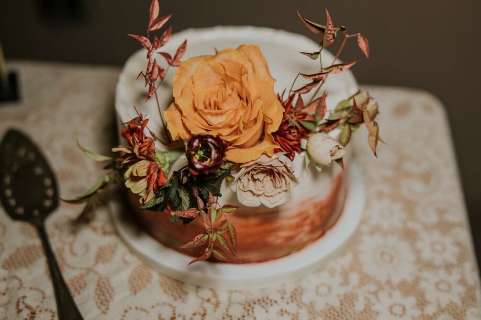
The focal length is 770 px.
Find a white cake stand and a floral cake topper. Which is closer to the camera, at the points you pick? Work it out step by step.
White cake stand: at (243, 271), depth: about 59.6 cm
Floral cake topper: at (230, 133), depth: about 51.8 cm
Depths: 51.8 < 59.6
Closer: floral cake topper
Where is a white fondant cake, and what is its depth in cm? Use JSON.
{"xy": [311, 185], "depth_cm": 57.0}
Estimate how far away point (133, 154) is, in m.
0.544
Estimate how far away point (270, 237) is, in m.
0.582
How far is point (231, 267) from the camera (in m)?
0.600
